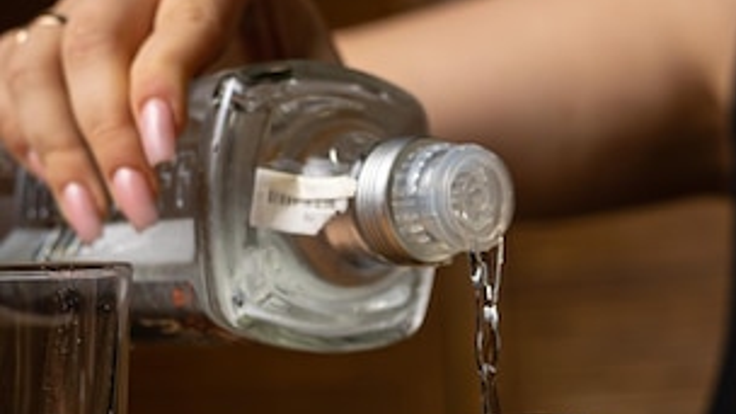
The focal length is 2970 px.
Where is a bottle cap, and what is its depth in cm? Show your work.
Location: (432, 199)
Edge pixels: (357, 202), (514, 197)
Apparent size = sqrt((514 - 357)**2 + (202 - 197)**2) = 157 px
Physical size ~ 4.5 cm
Depth = focal length * physical size / apparent size = 2970 * 4.5 / 157 = 85.1 cm
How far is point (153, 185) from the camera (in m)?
0.94
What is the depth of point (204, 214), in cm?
95.5
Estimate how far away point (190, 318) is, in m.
0.96
